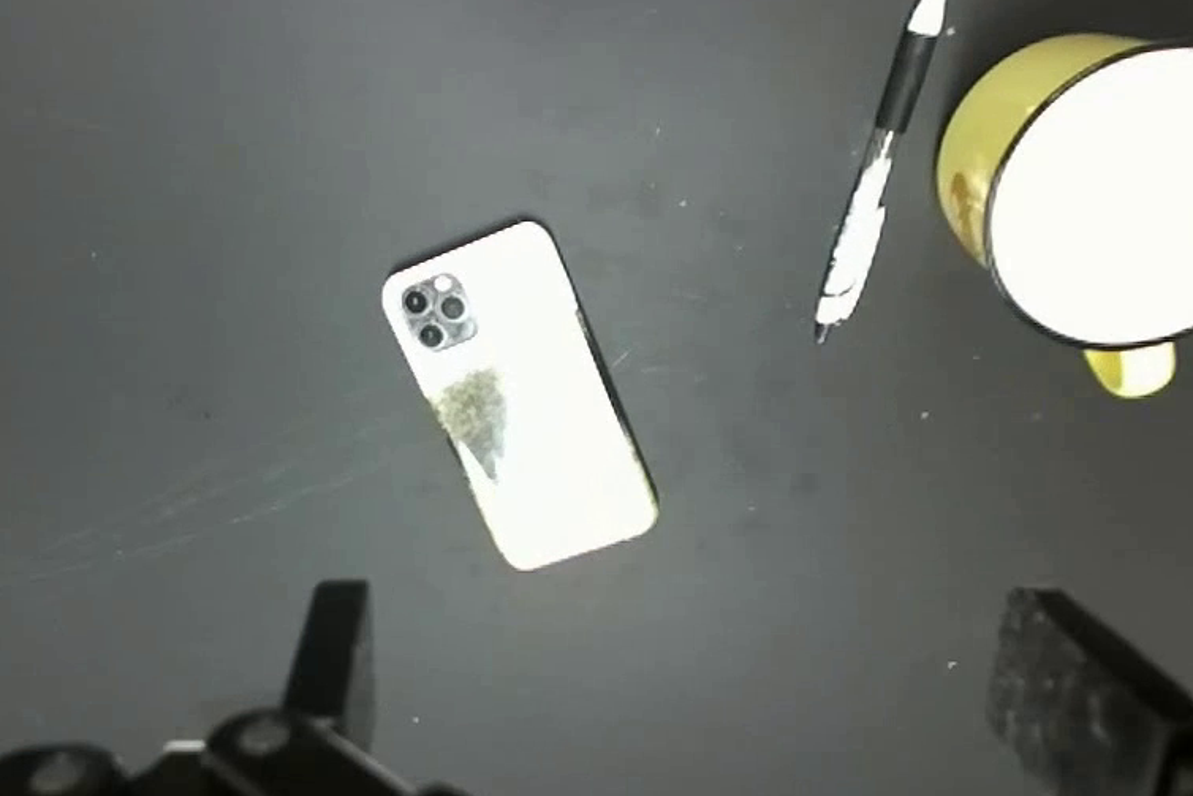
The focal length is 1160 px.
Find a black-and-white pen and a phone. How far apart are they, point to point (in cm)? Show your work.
Black-and-white pen: at (856, 242), depth ≈ 45.7 cm
Phone: at (477, 306), depth ≈ 48.3 cm
Gap across the image ≈ 15.1 cm
Depth gap = 48.3 - 45.7 = 2.6 cm
Distance = √(gap across the image² + depth gap²) = √(15.1² + 2.6²) = 15.3 cm
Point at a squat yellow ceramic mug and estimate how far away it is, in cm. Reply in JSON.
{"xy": [1132, 151], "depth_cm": 35.4}
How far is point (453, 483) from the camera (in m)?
0.53
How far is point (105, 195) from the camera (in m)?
0.48
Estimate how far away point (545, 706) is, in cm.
58.1
